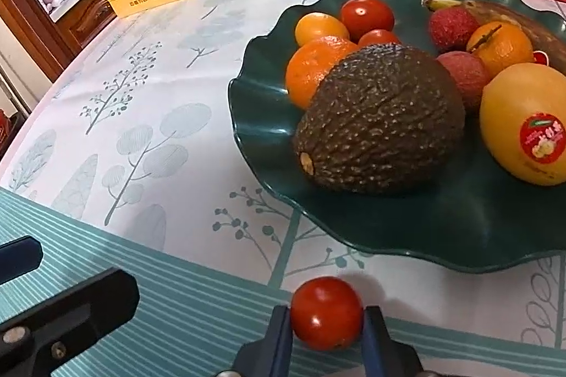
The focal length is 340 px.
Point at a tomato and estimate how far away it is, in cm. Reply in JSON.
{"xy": [325, 307], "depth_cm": 11.4}
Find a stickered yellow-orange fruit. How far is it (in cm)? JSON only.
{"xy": [533, 111], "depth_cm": 10.7}
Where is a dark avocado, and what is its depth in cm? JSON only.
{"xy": [384, 121], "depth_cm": 10.8}
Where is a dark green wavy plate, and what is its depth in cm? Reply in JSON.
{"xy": [476, 218], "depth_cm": 13.5}
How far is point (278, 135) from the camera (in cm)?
16.5
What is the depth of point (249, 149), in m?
0.15
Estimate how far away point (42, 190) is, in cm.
22.3
